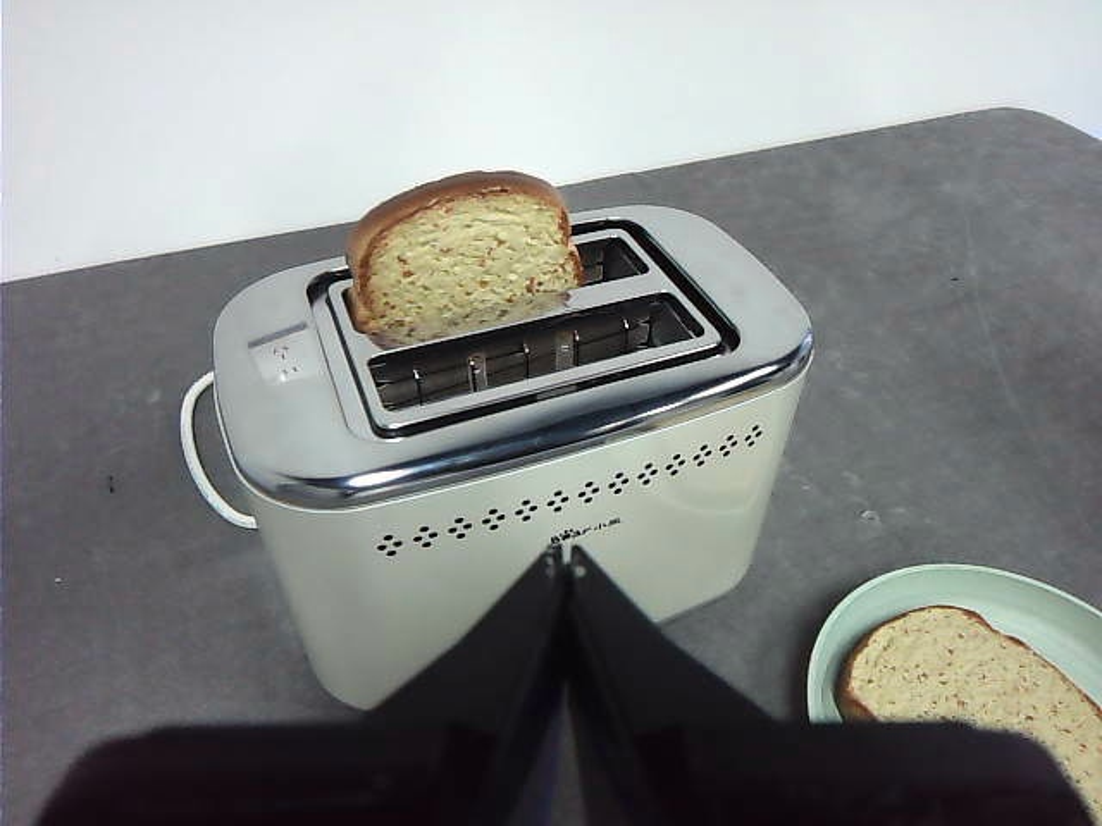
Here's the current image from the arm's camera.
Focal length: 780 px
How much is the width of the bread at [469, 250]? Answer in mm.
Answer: approximately 64 mm
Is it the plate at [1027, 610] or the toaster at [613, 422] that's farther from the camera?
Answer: the plate
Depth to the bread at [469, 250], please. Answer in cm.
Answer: approximately 34 cm
